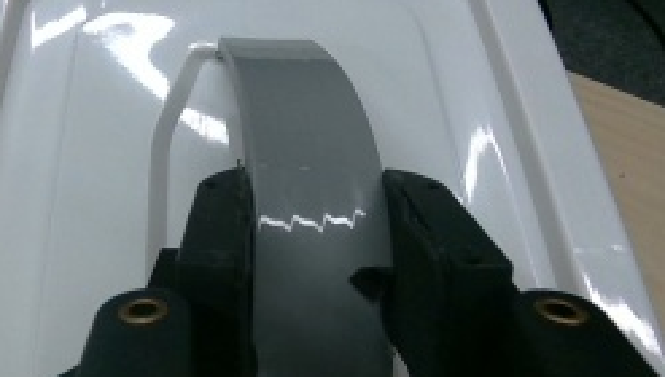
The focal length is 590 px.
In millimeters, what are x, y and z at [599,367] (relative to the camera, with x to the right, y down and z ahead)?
(28, 19, 65)

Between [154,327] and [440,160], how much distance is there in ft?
0.389

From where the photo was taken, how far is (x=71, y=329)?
132 millimetres

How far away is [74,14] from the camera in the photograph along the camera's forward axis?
177mm

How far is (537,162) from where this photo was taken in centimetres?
16.3

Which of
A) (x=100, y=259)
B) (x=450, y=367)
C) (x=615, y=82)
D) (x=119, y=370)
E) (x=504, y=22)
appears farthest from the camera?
(x=615, y=82)

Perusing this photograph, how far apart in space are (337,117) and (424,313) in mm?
41

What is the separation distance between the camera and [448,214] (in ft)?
0.296

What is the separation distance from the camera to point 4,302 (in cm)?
13.6

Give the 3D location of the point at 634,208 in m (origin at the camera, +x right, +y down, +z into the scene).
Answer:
(0.170, 0.011, 0.353)

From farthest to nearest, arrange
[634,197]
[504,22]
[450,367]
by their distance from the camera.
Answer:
[634,197]
[504,22]
[450,367]

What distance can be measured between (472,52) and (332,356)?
4.93 inches

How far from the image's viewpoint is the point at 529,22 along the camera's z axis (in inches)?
7.32

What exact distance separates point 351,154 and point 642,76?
1349mm

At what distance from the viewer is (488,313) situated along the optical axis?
0.078m

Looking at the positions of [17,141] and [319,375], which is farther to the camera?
[17,141]

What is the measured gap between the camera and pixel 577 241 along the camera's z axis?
0.466ft

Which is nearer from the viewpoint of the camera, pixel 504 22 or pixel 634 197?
pixel 504 22

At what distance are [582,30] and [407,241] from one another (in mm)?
1390

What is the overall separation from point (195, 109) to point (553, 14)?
1.338m

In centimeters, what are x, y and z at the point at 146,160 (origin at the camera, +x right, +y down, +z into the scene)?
(-5.3, -0.8, 16.2)

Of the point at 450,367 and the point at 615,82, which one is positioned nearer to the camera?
the point at 450,367

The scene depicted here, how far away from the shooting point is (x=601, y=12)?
136.3cm
